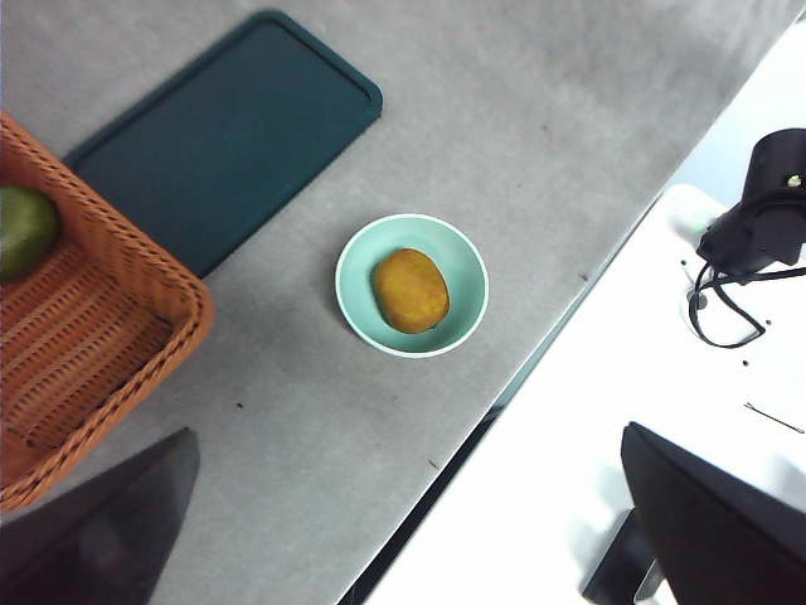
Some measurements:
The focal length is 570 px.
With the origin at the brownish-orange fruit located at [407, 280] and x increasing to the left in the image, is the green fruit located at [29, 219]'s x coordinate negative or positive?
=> positive
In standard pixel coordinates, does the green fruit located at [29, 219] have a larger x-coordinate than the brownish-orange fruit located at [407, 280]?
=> no
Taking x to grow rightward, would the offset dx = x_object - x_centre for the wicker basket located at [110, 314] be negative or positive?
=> negative
